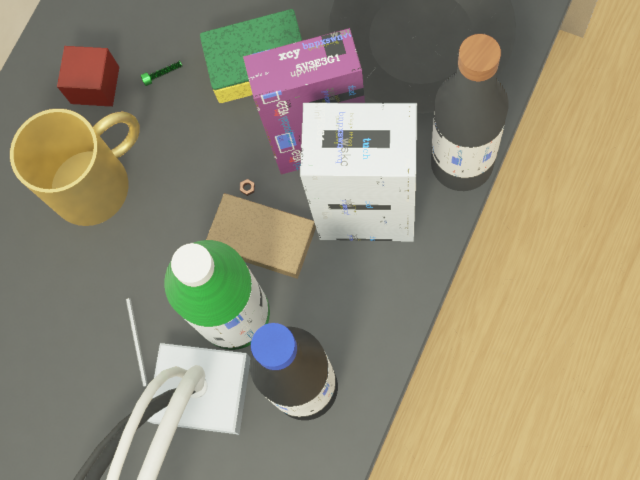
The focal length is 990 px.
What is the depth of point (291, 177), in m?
0.96
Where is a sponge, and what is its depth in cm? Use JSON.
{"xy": [240, 43], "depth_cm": 95.9}
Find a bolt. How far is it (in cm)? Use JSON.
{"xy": [160, 73], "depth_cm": 99.0}
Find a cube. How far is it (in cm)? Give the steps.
Position in the image: (88, 76)
Edge pixels: (59, 73), (117, 78)
Size in pixels = sqrt((117 - 59)**2 + (78 - 73)**2) = 58 px
Real size ~ 5.7 cm
Distance = focal length * real size / size in pixels = 990 * 5.7 / 58 = 97.3 cm
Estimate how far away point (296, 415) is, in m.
0.85
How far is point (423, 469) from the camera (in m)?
1.63
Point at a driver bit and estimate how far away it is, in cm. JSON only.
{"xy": [136, 342], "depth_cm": 92.2}
